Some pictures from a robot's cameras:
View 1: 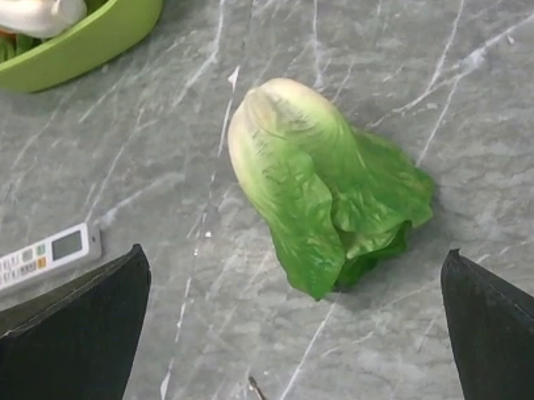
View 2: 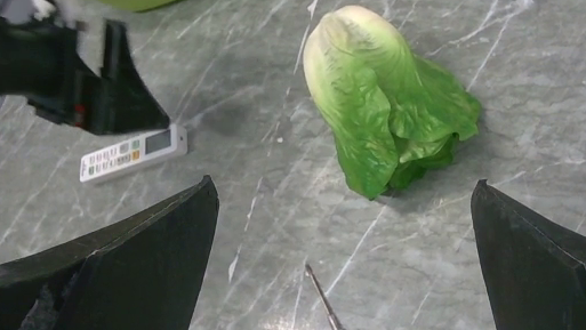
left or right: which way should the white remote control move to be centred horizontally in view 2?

Right

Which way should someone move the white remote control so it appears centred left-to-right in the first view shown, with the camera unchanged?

Right

